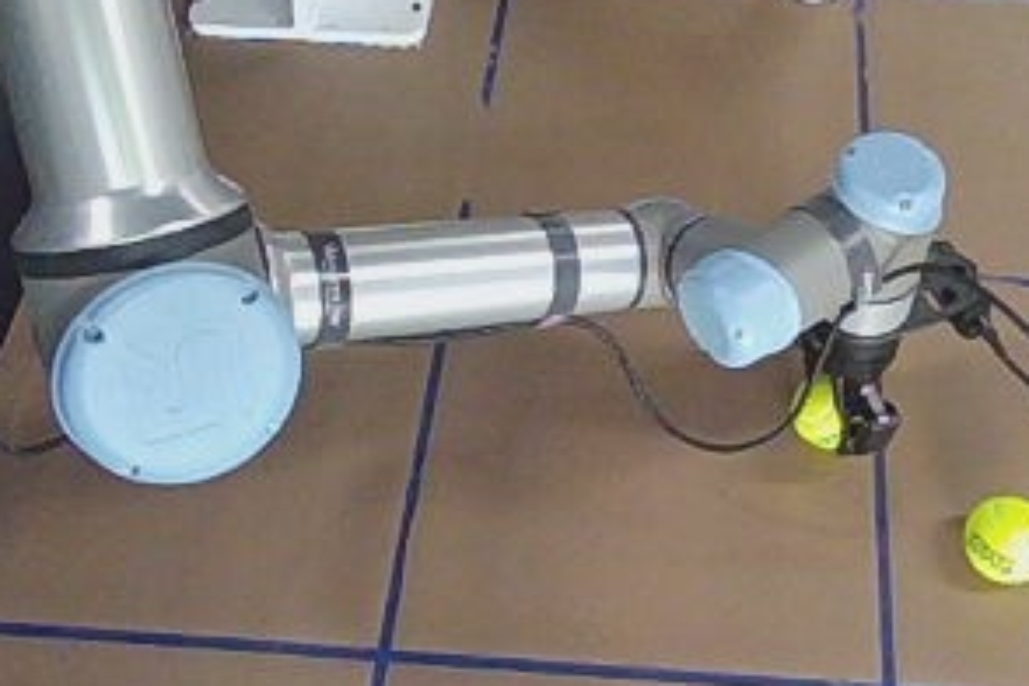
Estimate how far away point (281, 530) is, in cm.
108.6
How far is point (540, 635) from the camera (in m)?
1.032
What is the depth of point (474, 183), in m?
1.305
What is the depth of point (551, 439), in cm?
113.9
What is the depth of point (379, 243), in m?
0.843
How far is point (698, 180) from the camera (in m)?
1.308
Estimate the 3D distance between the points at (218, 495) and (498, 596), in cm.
26.0
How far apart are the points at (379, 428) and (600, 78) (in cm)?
47.0
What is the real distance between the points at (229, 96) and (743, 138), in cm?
54.6
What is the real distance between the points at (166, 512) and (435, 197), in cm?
39.9
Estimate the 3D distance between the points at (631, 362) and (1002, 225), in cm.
39.9
